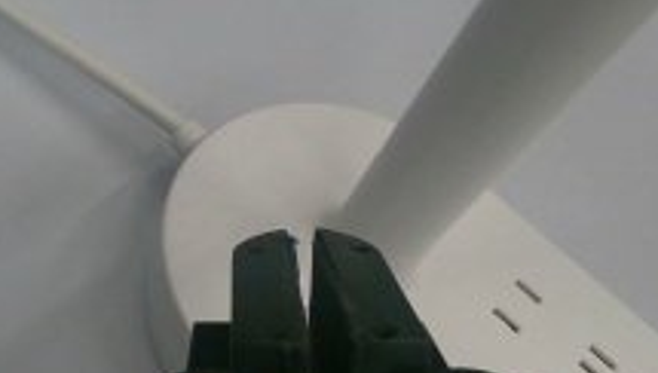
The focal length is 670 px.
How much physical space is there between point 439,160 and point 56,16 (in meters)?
0.154

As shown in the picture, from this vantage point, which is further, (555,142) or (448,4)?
(448,4)

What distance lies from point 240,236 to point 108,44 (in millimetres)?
103

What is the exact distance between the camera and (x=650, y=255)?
0.255m

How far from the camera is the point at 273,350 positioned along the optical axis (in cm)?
7.3

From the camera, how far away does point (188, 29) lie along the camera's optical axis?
0.785 feet

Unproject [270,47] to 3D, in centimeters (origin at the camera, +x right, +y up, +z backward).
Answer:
(-2.2, 5.1, -24.9)

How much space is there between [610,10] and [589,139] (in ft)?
0.631

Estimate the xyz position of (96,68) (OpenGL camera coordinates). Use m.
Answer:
(-0.069, 0.035, -0.192)

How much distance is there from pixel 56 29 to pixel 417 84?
0.134 metres

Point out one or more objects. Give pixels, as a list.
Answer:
- cord [16,22]

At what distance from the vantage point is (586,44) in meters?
0.106

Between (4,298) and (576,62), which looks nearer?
(576,62)

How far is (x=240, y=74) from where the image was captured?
0.235m

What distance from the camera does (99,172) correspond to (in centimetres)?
18.9

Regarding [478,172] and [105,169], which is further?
[105,169]

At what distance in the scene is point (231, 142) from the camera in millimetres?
174

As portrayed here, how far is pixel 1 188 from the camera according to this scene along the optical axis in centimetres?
17.4
